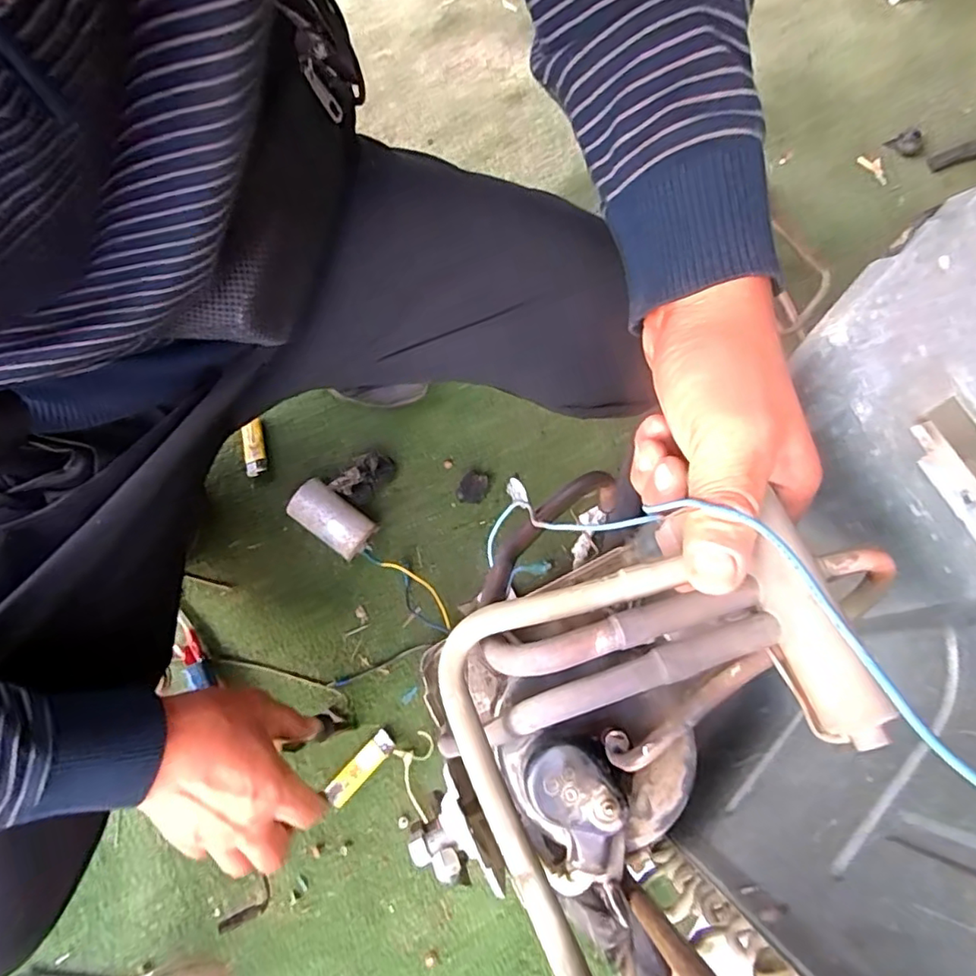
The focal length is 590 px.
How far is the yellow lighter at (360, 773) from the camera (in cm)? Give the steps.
Edge pixels: (390, 735), (328, 803)
Actual span ~ 9.4 cm
Span in pixels = sqrt((390 - 328)**2 + (803 - 735)**2) = 92 px
Distance from the camera = focal length * actual span / span in pixels = 590 * 9.4 / 92 = 60.3 cm
